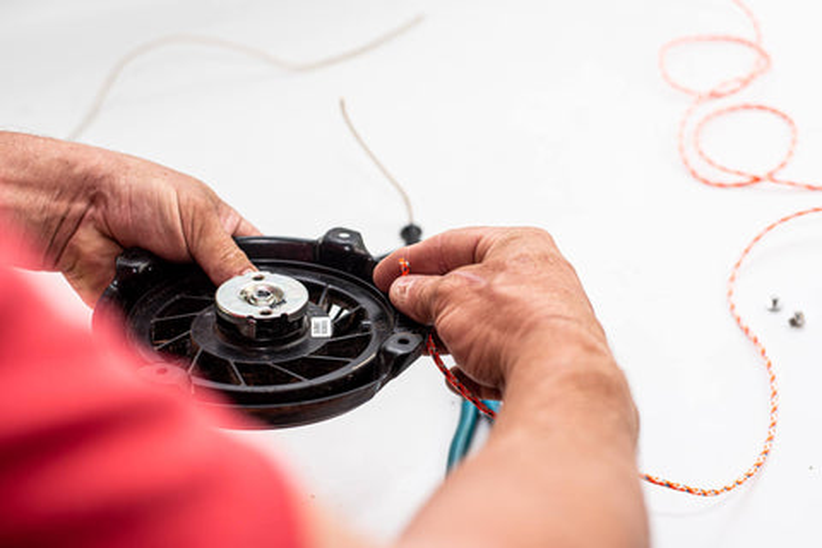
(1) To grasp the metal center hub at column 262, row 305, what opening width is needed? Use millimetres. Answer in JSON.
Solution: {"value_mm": 50}
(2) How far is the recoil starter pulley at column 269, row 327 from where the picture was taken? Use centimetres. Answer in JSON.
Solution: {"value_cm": 78.5}
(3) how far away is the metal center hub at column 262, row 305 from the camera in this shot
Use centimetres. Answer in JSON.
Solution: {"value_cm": 78.8}
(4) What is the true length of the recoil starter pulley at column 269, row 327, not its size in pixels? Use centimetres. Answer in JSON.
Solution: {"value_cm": 18.3}
